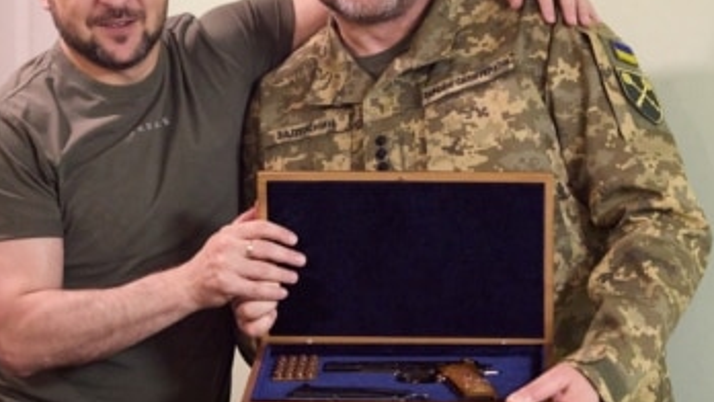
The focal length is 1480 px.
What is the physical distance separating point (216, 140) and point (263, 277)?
0.36 metres

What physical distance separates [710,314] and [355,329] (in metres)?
0.88

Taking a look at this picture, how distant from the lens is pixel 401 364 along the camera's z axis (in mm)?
2228

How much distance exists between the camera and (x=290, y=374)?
2.15 meters

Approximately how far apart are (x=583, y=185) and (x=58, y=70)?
2.80 feet

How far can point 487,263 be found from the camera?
220cm

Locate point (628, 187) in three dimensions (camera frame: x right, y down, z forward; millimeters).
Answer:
(399, -20, 2207)

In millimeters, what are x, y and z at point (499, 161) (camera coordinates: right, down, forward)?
(219, -62, 2297)

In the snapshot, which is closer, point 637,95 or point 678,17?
point 637,95

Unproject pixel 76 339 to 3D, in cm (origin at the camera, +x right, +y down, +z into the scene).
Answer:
(-43, 21, 225)

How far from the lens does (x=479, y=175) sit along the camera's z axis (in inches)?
84.1

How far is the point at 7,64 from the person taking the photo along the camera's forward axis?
3.71m

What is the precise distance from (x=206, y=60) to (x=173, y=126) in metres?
0.15

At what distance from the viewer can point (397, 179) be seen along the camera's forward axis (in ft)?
7.09

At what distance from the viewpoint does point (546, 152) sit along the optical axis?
7.53 feet

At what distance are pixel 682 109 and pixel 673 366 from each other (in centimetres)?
49

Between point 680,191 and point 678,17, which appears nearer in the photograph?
point 680,191

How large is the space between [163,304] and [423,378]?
40 cm

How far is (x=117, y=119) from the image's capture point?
7.65 ft

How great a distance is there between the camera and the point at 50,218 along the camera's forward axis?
2298mm

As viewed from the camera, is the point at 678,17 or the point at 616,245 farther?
the point at 678,17
